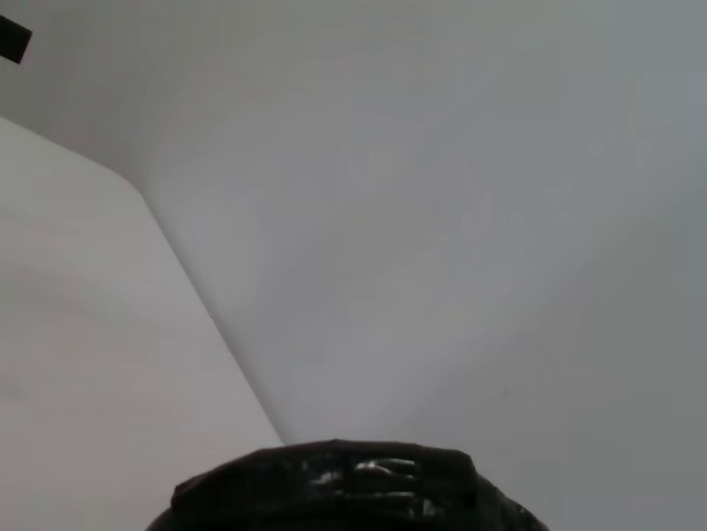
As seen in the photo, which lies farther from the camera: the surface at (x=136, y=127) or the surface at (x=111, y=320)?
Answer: My answer is the surface at (x=136, y=127).
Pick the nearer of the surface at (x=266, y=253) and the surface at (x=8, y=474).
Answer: Looks like the surface at (x=8, y=474).
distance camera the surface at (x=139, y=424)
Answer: Roughly 411 millimeters from the viewpoint.
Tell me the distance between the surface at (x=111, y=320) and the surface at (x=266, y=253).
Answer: Straight line: 149 millimeters.
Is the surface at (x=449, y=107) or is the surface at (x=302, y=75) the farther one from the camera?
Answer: Looks like the surface at (x=302, y=75).
